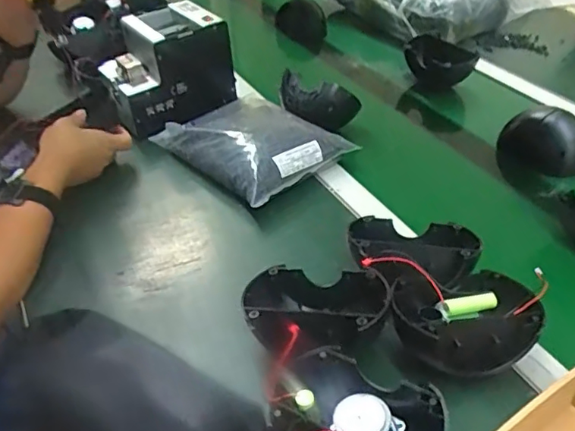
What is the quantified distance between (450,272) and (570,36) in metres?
0.943

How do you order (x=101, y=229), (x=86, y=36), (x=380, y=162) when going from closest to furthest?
1. (x=101, y=229)
2. (x=380, y=162)
3. (x=86, y=36)

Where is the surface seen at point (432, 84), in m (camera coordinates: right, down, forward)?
(0.259, -0.234, 0.977)

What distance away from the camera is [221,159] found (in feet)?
2.436

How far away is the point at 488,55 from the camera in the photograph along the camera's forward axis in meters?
1.124

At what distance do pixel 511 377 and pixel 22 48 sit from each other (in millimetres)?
806

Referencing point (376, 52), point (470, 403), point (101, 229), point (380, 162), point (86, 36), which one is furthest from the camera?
point (376, 52)

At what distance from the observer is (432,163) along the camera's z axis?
775mm

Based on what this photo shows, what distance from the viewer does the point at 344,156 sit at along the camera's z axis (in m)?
0.767

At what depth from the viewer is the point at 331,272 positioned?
0.649 m

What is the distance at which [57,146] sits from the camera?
723 mm

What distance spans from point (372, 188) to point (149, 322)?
37.2 centimetres

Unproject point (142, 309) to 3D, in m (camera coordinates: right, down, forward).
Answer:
(-0.157, 0.102, 0.590)

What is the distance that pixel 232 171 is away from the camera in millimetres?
728

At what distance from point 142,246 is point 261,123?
246 millimetres

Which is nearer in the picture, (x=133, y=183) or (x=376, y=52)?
(x=133, y=183)

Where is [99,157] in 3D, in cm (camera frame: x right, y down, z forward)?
(-25.4, -7.8, 73.8)

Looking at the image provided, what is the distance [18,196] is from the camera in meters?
0.625

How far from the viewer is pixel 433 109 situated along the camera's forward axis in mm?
1013

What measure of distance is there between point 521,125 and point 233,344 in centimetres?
53.0

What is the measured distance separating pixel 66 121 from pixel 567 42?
1041 millimetres

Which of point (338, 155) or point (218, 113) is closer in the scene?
point (338, 155)

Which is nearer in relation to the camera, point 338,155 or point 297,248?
point 297,248
